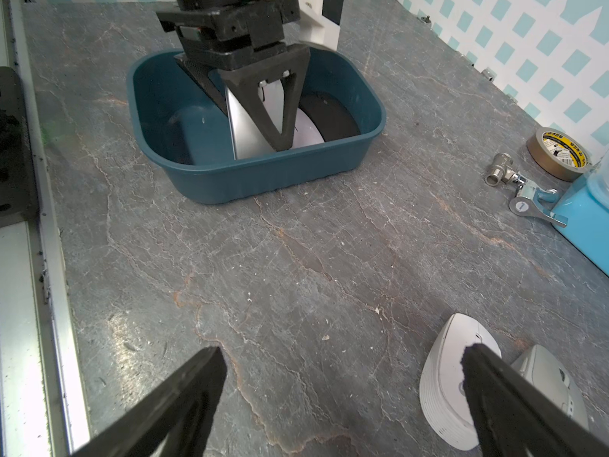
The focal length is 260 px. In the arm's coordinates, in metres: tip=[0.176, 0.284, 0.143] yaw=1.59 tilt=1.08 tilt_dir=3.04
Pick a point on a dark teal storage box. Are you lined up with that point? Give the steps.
Dark teal storage box: at (268, 178)
Where the gripper would land, going straight down: (308, 390)
Error right in the image ≈ -0.058 m
Error up in the image ≈ 0.166 m
Image right, in the arm's axes = (cos(yaw), sin(yaw)) = (cos(1.59), sin(1.59)) = (-0.019, 1.000)
Image up, in the arm's axes = (-sin(yaw), cos(yaw)) = (-1.000, -0.019)
Move = error right · image right + error up · image up = -0.058 · (-0.019, 1.000) + 0.166 · (-1.000, -0.019) = (-0.165, -0.061) m
New position = tip + move = (0.176, 0.284) + (-0.165, -0.061) = (0.011, 0.223) m
Distance to move = √((-0.165)² + (-0.061)²) = 0.176 m
Lined up (within 0.02 m)? 0.176 ≥ 0.02, so no
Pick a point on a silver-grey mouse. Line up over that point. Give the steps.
Silver-grey mouse: at (242, 127)
Where the gripper would land, going straight down: (308, 390)
Error right in the image ≈ -0.079 m
Error up in the image ≈ 0.171 m
Image right, in the arm's axes = (cos(yaw), sin(yaw)) = (cos(1.59), sin(1.59)) = (-0.019, 1.000)
Image up, in the arm's axes = (-sin(yaw), cos(yaw)) = (-1.000, -0.019)
Move = error right · image right + error up · image up = -0.079 · (-0.019, 1.000) + 0.171 · (-1.000, -0.019) = (-0.169, -0.082) m
New position = tip + move = (0.176, 0.284) + (-0.169, -0.082) = (0.007, 0.202) m
Distance to move = √((-0.169)² + (-0.082)²) = 0.188 m
Lined up before moving (within 0.02 m)? 0.188 ≥ 0.02, so no
